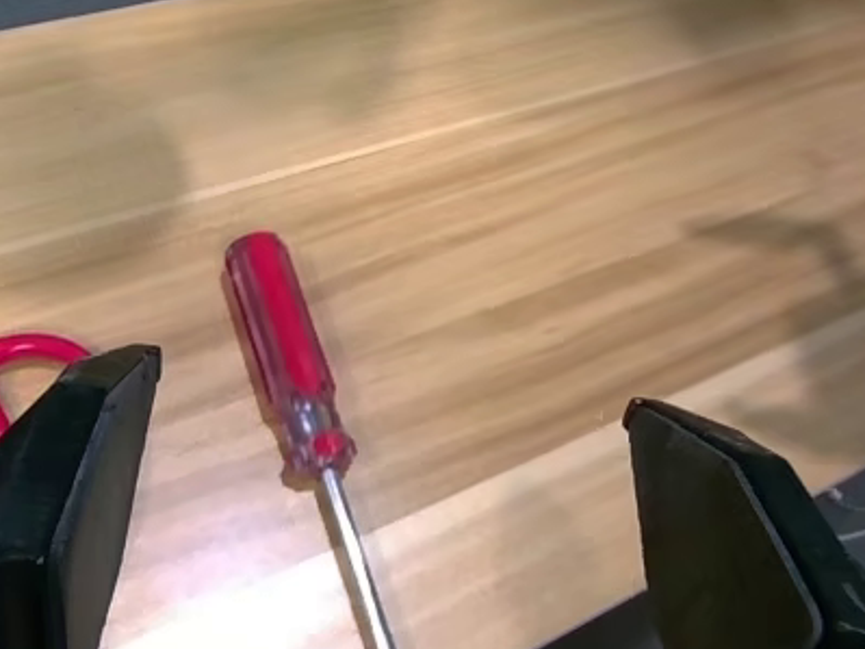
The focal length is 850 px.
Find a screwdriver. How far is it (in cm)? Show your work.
Pixel: (291, 361)
Edge pixels: (287, 459), (352, 439)
Size in the image = sqrt((352 - 287)^2 + (459 - 439)^2) = 68 px
Physical size ≈ 2.1 cm
Depth = focal length * physical size / size in the image = 850 * 2.1 / 68 = 26.2 cm
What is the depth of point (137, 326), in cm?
29.0
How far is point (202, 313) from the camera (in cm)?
29.5
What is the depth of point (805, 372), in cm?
31.2
